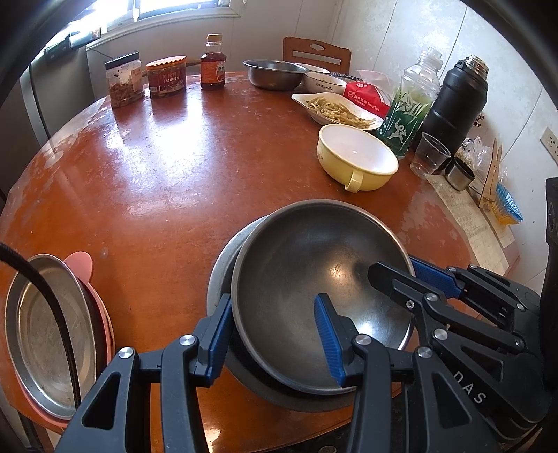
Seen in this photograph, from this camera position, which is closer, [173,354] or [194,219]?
[173,354]

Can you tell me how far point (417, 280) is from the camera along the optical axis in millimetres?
105

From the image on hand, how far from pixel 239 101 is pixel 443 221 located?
0.453m

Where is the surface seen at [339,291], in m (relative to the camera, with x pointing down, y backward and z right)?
(0.035, -0.148, 0.046)

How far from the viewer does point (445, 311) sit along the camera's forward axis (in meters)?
0.079

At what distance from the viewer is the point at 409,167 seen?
33.6 cm

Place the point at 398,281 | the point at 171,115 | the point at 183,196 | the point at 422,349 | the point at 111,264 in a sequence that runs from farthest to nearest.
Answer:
the point at 171,115, the point at 183,196, the point at 111,264, the point at 398,281, the point at 422,349

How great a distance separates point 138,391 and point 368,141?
35.6cm

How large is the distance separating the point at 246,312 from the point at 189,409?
7.2 centimetres

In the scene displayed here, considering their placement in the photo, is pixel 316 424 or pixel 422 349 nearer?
pixel 422 349

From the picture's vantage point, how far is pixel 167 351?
2.69 inches

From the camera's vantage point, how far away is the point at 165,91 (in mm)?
360

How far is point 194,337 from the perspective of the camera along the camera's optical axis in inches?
3.09

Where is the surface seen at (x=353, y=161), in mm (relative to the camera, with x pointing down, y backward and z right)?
(-118, -281, 112)

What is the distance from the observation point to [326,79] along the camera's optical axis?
0.447 metres

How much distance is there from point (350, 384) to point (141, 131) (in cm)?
43.0

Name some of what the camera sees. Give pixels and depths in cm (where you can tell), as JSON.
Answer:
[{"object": "black flask", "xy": [453, 101]}, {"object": "round table", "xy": [157, 174], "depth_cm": 23.2}]

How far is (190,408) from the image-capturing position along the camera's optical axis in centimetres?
4.5
